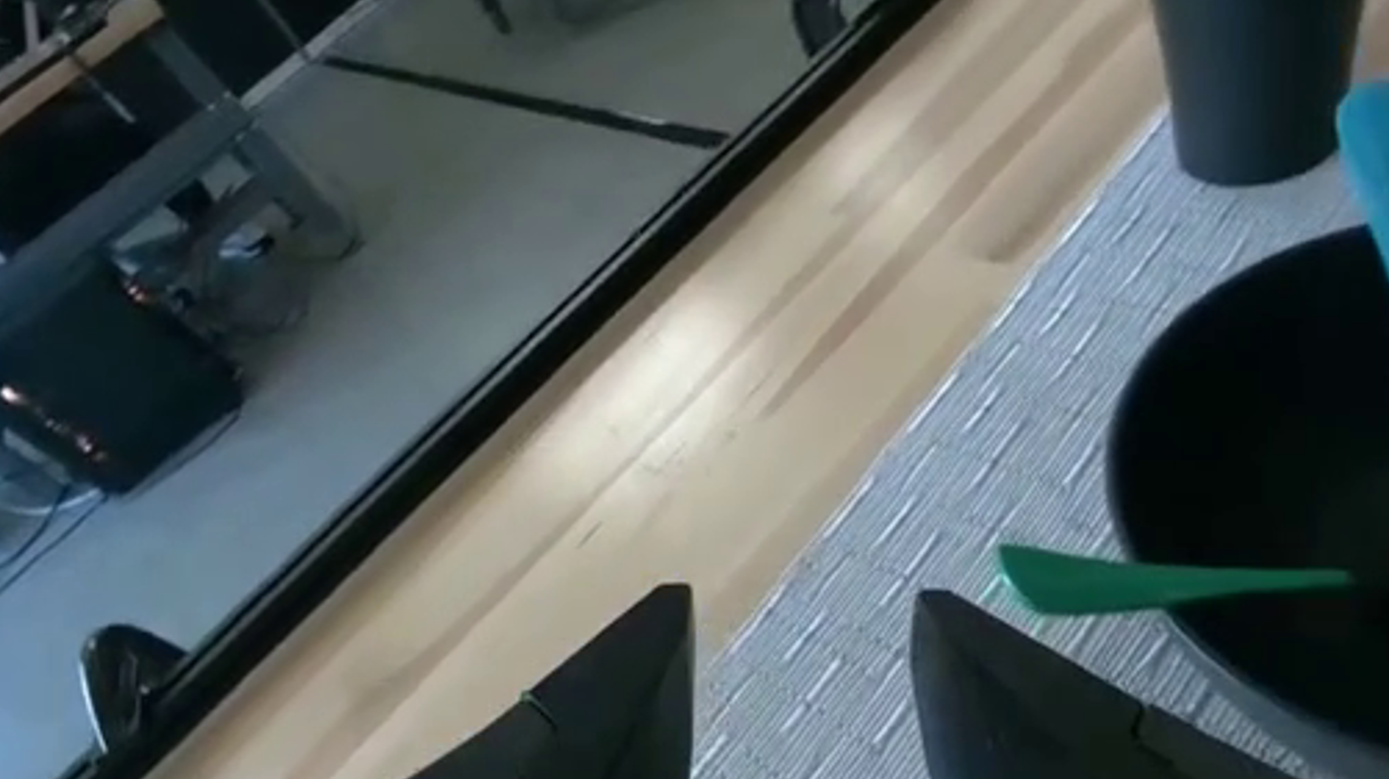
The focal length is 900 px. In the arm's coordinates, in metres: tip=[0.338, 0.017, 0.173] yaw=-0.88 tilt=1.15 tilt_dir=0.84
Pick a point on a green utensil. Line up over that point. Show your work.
Green utensil: at (1066, 583)
Where the gripper would land: below the picture
Error right in the picture ≈ 0.037 m
Error up in the picture ≈ 0.049 m
Picture right, in the arm's axes = (cos(yaw), sin(yaw)) = (cos(-0.88), sin(-0.88)) = (0.637, -0.771)
Picture up, in the arm's axes = (-sin(yaw), cos(yaw)) = (0.771, 0.637)
Move = error right * picture right + error up * picture up = 0.037 * (0.637, -0.771) + 0.049 * (0.771, 0.637) = (0.061, 0.003) m
Target = tip + move = (0.338, 0.017) + (0.061, 0.003) = (0.399, 0.020) m
Distance to move = sqrt(0.061^2 + 0.003^2) = 0.061 m
Lined up already (within 0.02 m)? 0.061 >= 0.02, so no
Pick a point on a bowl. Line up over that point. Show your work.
Bowl: at (1273, 458)
Where the gripper would land: below the picture
Error right in the picture ≈ 0.103 m
Error up in the picture ≈ 0.110 m
Picture right, in the arm's axes = (cos(yaw), sin(yaw)) = (cos(-0.88), sin(-0.88)) = (0.637, -0.771)
Picture up, in the arm's axes = (-sin(yaw), cos(yaw)) = (0.771, 0.637)
Move = error right * picture right + error up * picture up = 0.103 * (0.637, -0.771) + 0.110 * (0.771, 0.637) = (0.150, -0.009) m
Target = tip + move = (0.338, 0.017) + (0.150, -0.009) = (0.488, 0.008) m
Distance to move = sqrt(0.150^2 + (-0.009)^2) = 0.150 m
Lined up already (within 0.02 m)? 0.150 >= 0.02, so no
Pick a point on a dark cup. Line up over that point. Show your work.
Dark cup: at (1257, 29)
Where the gripper would land: below the picture
Error right in the picture ≈ 0.155 m
Error up in the picture ≈ 0.263 m
Picture right, in the arm's axes = (cos(yaw), sin(yaw)) = (cos(-0.88), sin(-0.88)) = (0.637, -0.771)
Picture up, in the arm's axes = (-sin(yaw), cos(yaw)) = (0.771, 0.637)
Move = error right * picture right + error up * picture up = 0.155 * (0.637, -0.771) + 0.263 * (0.771, 0.637) = (0.302, 0.048) m
Target = tip + move = (0.338, 0.017) + (0.302, 0.048) = (0.640, 0.065) m
Distance to move = sqrt(0.302^2 + 0.048^2) = 0.306 m
Lined up already (within 0.02 m)? 0.306 >= 0.02, so no
